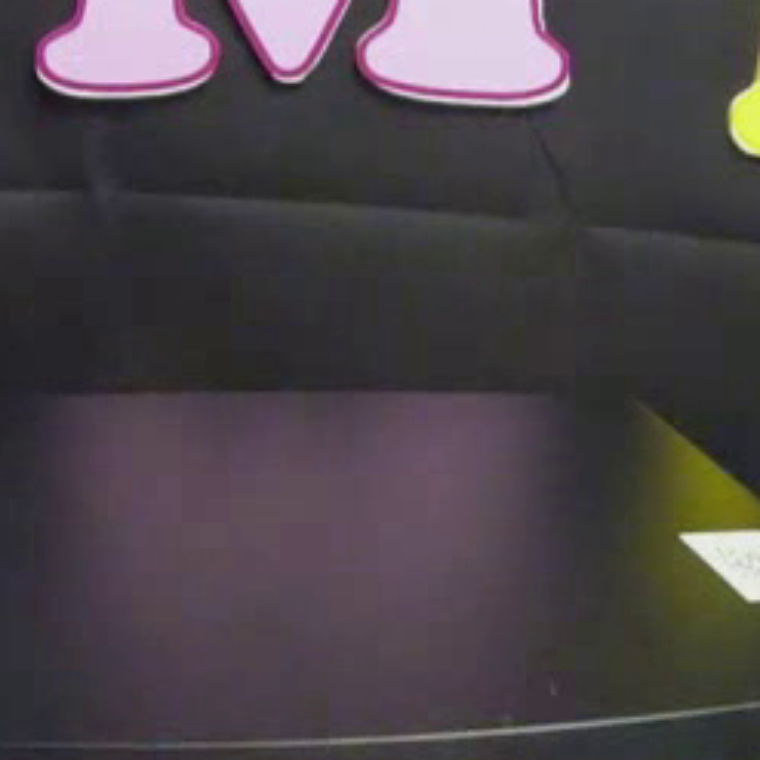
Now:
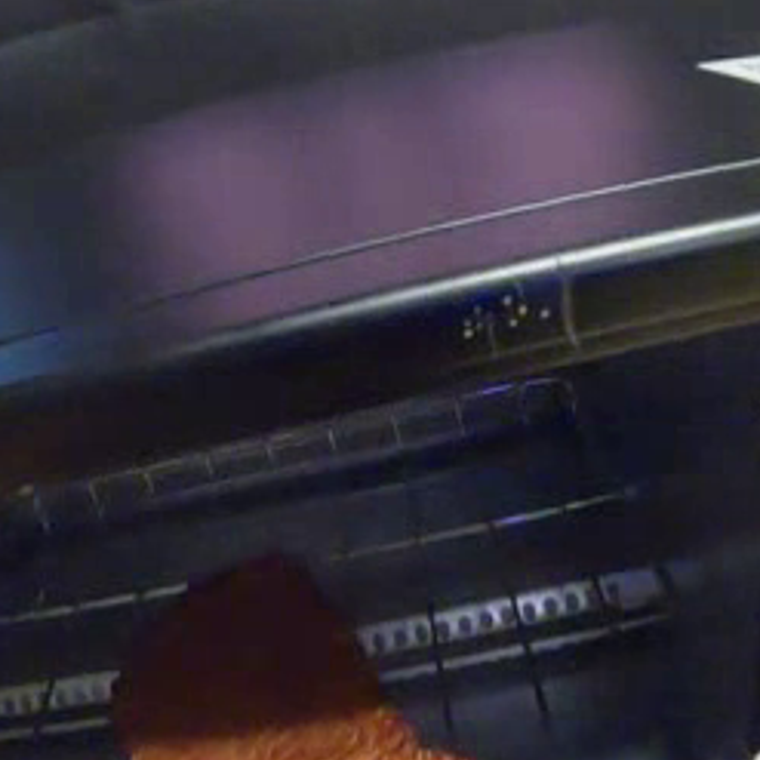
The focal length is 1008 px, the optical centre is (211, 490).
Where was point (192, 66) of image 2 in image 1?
[142, 260]
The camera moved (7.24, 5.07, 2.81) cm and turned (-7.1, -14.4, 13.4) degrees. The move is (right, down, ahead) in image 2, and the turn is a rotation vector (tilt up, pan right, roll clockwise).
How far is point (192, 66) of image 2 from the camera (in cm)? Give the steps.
In image 1: (142, 260)
Lens distortion: too large to triangulate
Depth ≈ 55.8 cm
